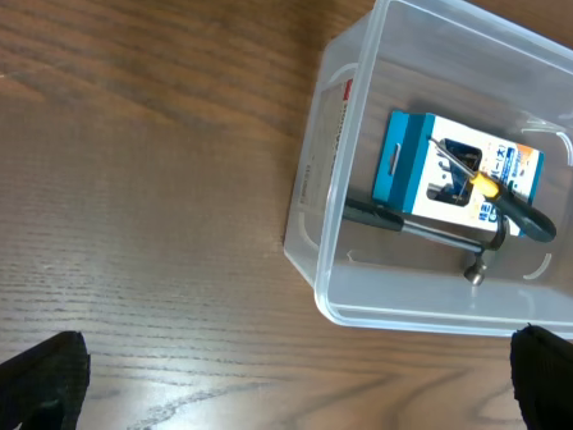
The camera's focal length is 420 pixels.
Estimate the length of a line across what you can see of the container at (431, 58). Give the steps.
Actual size ≈ 18.6 cm
Opposite edges: (467, 333), (531, 32)
Size in pixels = sqrt((531 - 467)^2 + (333 - 32)^2) = 308 px
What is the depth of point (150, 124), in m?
0.26
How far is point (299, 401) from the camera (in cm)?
32.9
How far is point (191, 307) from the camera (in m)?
0.29
